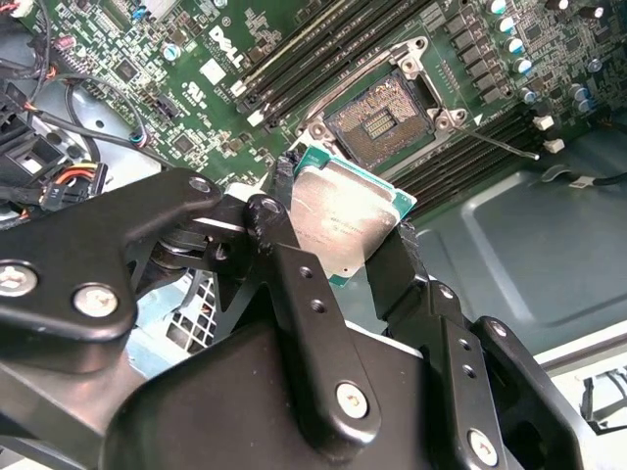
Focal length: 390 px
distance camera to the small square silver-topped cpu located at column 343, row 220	146 mm
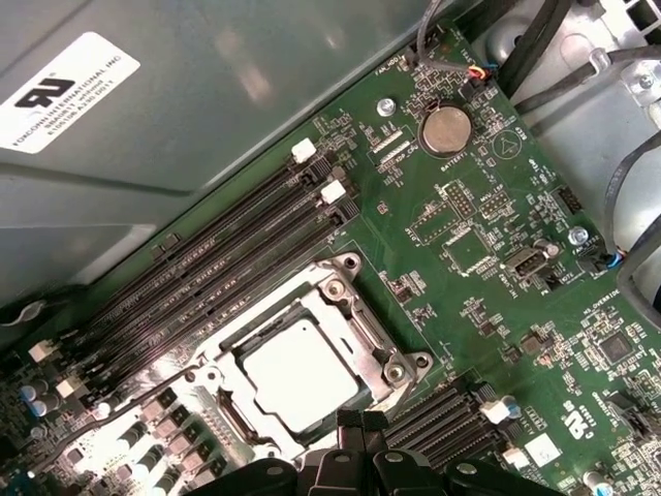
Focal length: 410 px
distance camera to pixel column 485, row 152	177 mm
